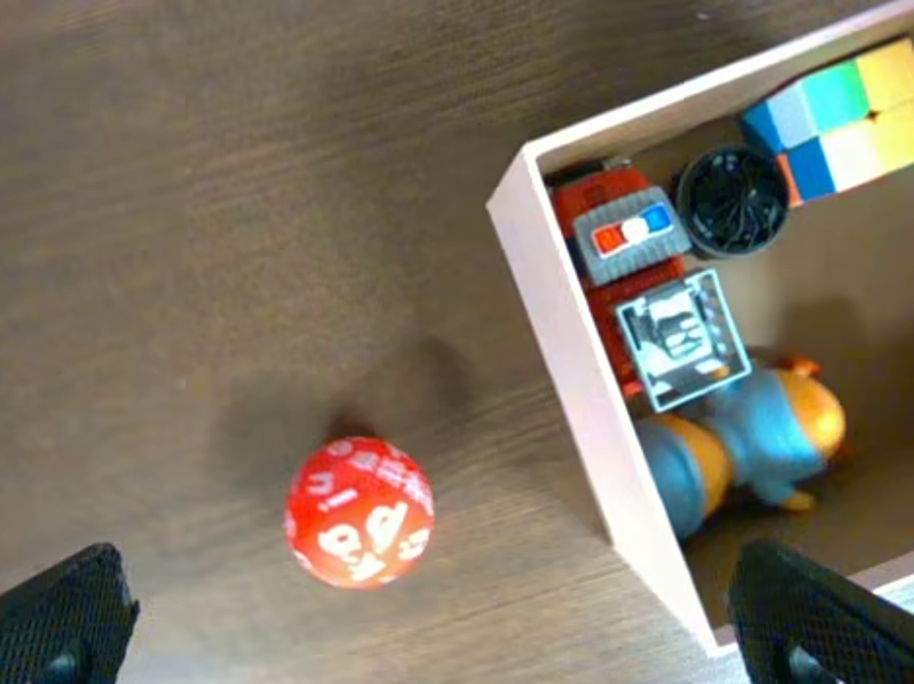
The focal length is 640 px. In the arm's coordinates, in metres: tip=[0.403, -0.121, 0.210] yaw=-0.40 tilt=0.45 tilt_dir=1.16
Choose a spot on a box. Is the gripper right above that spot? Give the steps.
Box: at (899, 283)
Where the gripper would land: (432, 418)
Gap right in the image ≈ 0.235 m
Gap up in the image ≈ 0.070 m
Image right, in the arm's axes = (cos(yaw), sin(yaw)) = (cos(-0.40), sin(-0.40)) = (0.921, -0.389)
Image up, in the arm's axes = (-sin(yaw), cos(yaw)) = (0.389, 0.921)
Move = gap right * image right + gap up * image up = 0.235 * (0.921, -0.389) + 0.070 * (0.389, 0.921) = (0.244, -0.027) m
Goal = tip + move = (0.403, -0.121) + (0.244, -0.027) = (0.647, -0.148) m
Length of the move = sqrt(0.244^2 + (-0.027)^2) = 0.245 m
Lined up (within 0.02 m)? 0.245 >= 0.02, so no
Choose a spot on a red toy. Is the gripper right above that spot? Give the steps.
Red toy: at (359, 523)
Where the gripper would land: (432, 418)
Gap right in the image ≈ -0.028 m
Gap up in the image ≈ -0.036 m
Image right, in the arm's axes = (cos(yaw), sin(yaw)) = (cos(-0.40), sin(-0.40)) = (0.921, -0.389)
Image up, in the arm's axes = (-sin(yaw), cos(yaw)) = (0.389, 0.921)
Move = gap right * image right + gap up * image up = -0.028 * (0.921, -0.389) + (-0.036) * (0.389, 0.921) = (-0.040, -0.022) m
Goal = tip + move = (0.403, -0.121) + (-0.040, -0.022) = (0.363, -0.143) m
Length of the move = sqrt((-0.040)^2 + (-0.022)^2) = 0.046 m
Lined up (within 0.02 m)? 0.046 >= 0.02, so no
